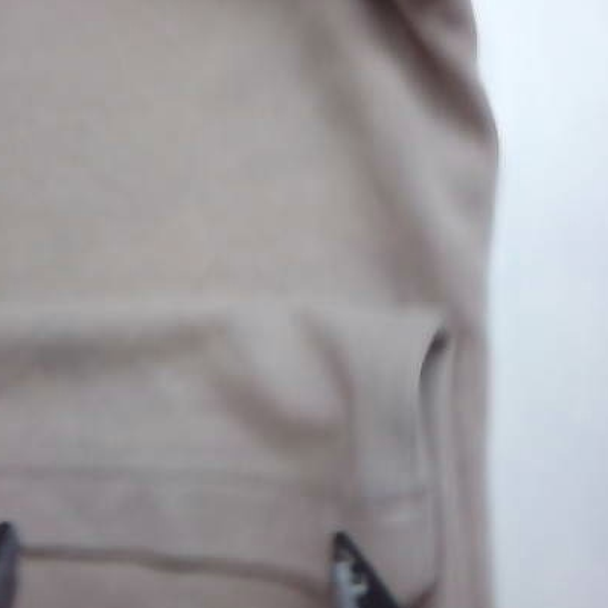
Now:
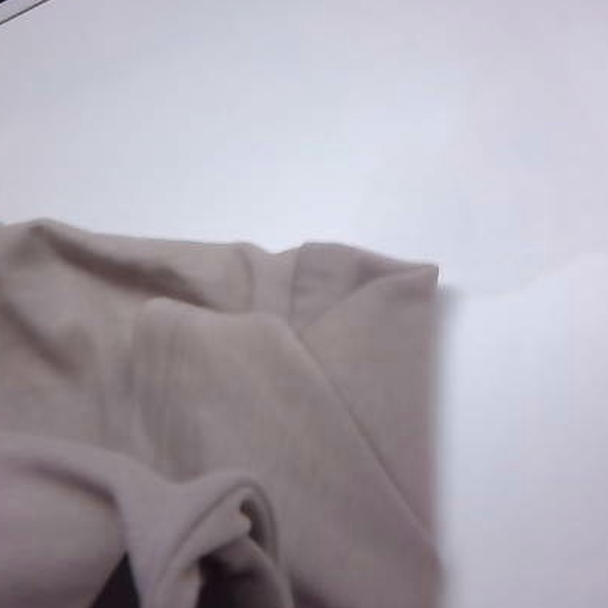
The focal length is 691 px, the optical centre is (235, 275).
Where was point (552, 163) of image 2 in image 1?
out of view
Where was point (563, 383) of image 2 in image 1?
out of view
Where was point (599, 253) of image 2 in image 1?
out of view
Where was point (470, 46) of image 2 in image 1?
out of view
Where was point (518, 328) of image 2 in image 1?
out of view
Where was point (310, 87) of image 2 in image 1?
out of view
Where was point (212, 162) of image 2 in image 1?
out of view
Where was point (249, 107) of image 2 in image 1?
out of view
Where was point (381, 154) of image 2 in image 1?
out of view
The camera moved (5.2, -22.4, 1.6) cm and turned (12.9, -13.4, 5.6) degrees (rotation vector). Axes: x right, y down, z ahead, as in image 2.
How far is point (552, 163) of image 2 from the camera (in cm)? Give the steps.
Same point in image 1: out of view, so can't triangulate
Depth ≈ 20.9 cm
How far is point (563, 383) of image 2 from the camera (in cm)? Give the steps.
Same point in image 1: out of view, so can't triangulate
Depth ≈ 18.8 cm
